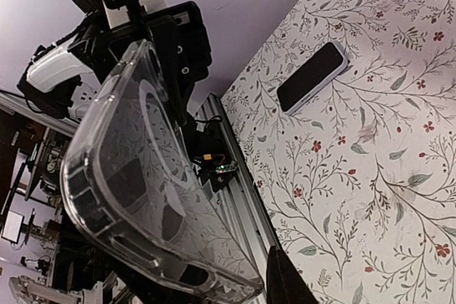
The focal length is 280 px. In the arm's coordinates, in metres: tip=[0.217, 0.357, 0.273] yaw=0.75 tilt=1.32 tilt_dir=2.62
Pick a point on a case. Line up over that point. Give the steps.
Case: pixel (134, 196)
Where the gripper would land: (429, 273)
Offset right in the image ≈ 0.018 m (measured in the arm's xy plane; from this camera angle, the point appears left of the landing spot)
Offset up in the image ≈ 0.004 m
Image right, in the arm's axes = (cos(yaw), sin(yaw)) = (cos(0.75), sin(0.75)) = (0.732, 0.682)
Image up, in the arm's axes = (-sin(yaw), cos(yaw)) = (-0.682, 0.732)
Move = offset right · image right + offset up · image up = 0.018 · (0.732, 0.682) + 0.004 · (-0.682, 0.732) = (0.010, 0.015) m
Goal = tip + move = (0.217, 0.357) + (0.010, 0.015) = (0.227, 0.372) m
Length of the move = √(0.010² + 0.015²) = 0.018 m
Already lined up (within 0.02 m)? 0.018 < 0.02, so yes
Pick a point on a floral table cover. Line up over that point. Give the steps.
Floral table cover: pixel (377, 180)
Where the gripper would land: (429, 273)
Offset right in the image ≈ -0.029 m
Offset up in the image ≈ 0.132 m
Image right, in the arm's axes = (cos(yaw), sin(yaw)) = (cos(0.75), sin(0.75)) = (0.732, 0.682)
Image up, in the arm's axes = (-sin(yaw), cos(yaw)) = (-0.682, 0.732)
Move = offset right · image right + offset up · image up = -0.029 · (0.732, 0.682) + 0.132 · (-0.682, 0.732) = (-0.111, 0.077) m
Goal = tip + move = (0.217, 0.357) + (-0.111, 0.077) = (0.106, 0.434) m
Length of the move = √((-0.111)² + 0.077²) = 0.135 m
Already lined up (within 0.02 m)? 0.135 ≥ 0.02, so no
